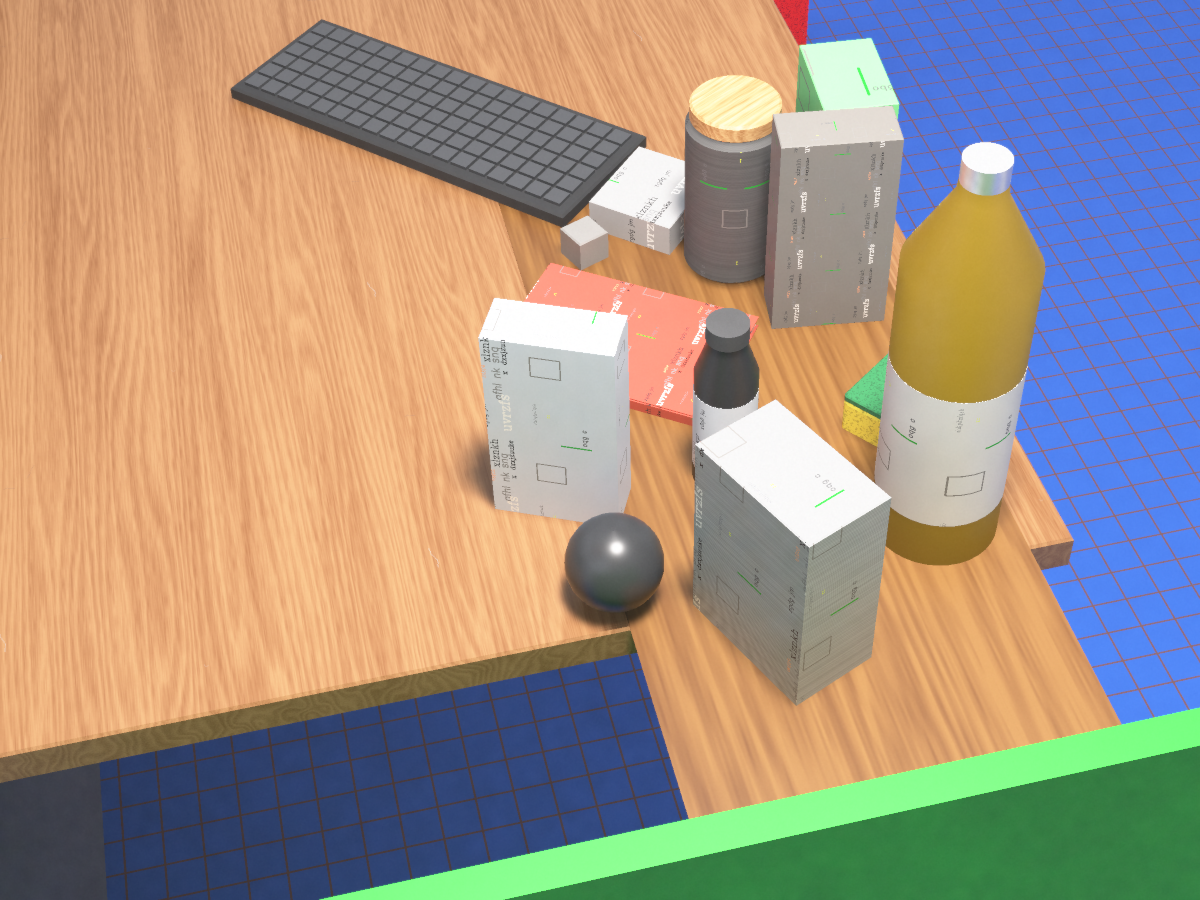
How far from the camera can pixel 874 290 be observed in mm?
1425

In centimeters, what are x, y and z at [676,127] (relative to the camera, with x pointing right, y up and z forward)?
(6.7, 28.2, 163.3)

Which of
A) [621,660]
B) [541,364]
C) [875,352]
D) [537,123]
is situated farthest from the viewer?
[621,660]

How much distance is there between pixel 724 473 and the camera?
113.0 centimetres

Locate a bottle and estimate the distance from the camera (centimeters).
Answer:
[958, 364], 114.1 centimeters

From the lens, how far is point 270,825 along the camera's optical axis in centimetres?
215.0

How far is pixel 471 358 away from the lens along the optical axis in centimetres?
143.2

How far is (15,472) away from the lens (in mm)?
1359

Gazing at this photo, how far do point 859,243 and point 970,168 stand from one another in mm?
316

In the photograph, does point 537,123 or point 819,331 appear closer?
point 819,331

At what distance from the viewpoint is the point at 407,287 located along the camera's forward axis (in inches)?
58.75

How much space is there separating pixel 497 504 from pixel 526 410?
0.102 metres

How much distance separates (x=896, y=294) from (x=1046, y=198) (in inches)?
73.13

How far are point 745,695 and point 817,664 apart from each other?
5.5 centimetres

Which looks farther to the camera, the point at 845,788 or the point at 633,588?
the point at 633,588

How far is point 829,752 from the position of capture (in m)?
1.169

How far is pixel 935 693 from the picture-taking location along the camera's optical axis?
1.199 metres

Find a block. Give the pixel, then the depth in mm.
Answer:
(584, 242), 1483 mm

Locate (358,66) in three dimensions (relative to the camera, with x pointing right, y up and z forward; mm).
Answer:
(-218, 346, 1681)
